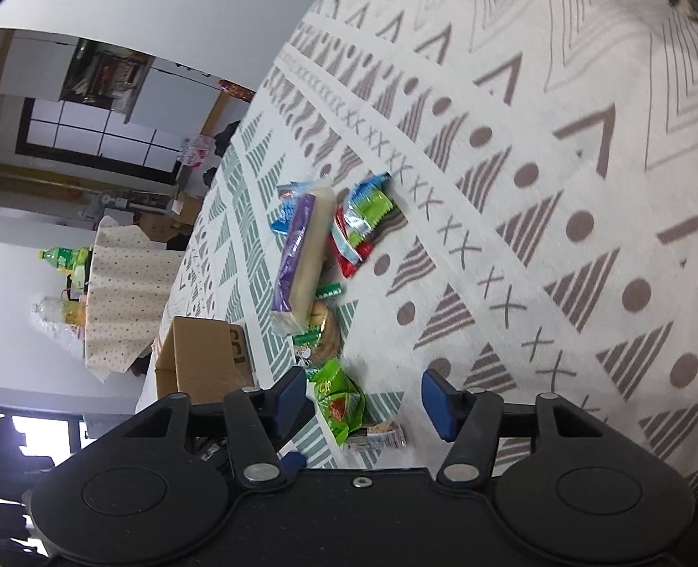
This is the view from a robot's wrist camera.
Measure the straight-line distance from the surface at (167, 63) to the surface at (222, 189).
roughly 2214 mm
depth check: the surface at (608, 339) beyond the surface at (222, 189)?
No
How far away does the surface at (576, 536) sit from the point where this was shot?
It's about 32 mm away.
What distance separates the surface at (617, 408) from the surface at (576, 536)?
Estimated: 132 mm.
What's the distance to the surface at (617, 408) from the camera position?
120 mm or so.
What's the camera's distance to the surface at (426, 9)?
That's 236 mm.
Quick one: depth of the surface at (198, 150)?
Depth: 2278 mm.
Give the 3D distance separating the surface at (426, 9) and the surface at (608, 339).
The distance is about 310 mm.
